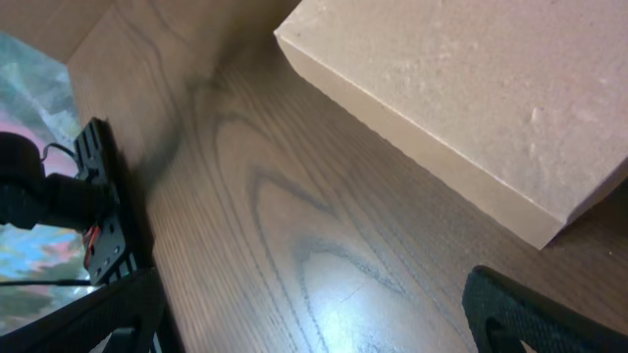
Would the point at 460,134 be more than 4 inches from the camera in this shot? Yes
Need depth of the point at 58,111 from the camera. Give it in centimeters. 83.6
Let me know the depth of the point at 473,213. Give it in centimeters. 21.9
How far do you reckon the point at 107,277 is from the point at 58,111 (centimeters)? 70.5
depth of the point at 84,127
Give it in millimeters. 540
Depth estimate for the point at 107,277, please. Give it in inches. 14.3
